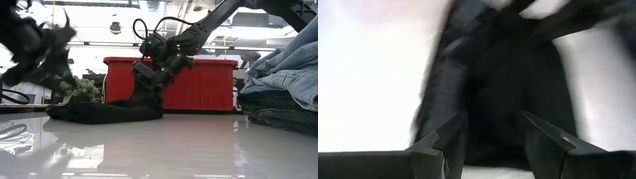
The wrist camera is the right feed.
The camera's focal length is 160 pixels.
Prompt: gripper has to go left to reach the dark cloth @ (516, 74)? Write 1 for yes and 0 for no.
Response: 0

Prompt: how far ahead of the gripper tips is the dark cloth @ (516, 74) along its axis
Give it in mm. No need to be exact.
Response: Around 116 mm.

